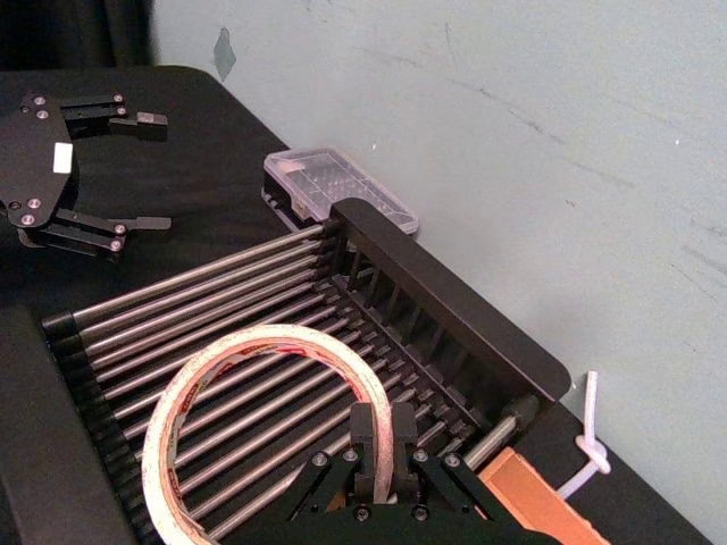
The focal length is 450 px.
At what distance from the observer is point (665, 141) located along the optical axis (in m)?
0.259

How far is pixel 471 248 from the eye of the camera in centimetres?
39.8

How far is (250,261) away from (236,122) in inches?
13.80

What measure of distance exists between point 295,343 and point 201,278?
0.137m

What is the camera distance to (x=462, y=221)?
396 mm

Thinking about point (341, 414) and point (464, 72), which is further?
point (464, 72)

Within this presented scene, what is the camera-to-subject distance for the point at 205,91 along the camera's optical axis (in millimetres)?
641

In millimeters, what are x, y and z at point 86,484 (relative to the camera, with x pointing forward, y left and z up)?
(181, 114, -84)

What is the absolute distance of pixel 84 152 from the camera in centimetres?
48.3

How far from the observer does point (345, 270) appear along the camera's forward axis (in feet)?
1.278

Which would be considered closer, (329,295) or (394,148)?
(329,295)

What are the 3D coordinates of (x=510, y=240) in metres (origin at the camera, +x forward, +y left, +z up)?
(0.364, -0.117, 0.032)

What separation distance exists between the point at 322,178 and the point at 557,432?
0.306 m

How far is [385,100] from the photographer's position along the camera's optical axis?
1.369 ft

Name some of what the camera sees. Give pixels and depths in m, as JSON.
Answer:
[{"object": "white tape", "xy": [160, 432], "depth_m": 0.170}]

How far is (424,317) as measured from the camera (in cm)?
33.1

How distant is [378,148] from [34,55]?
29.19 inches

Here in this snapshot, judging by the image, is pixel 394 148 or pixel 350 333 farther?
pixel 394 148
